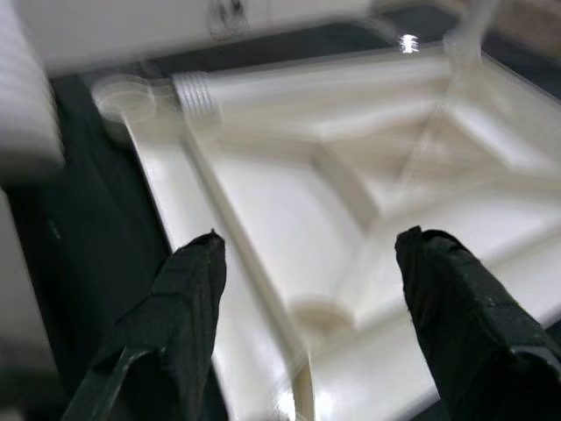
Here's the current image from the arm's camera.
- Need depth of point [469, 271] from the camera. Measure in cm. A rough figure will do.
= 7
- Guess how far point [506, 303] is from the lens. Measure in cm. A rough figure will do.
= 7
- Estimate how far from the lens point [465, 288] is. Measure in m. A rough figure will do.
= 0.07
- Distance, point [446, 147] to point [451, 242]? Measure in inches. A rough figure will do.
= 13
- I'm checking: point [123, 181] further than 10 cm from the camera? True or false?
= True
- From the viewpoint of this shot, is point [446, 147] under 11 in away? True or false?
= False
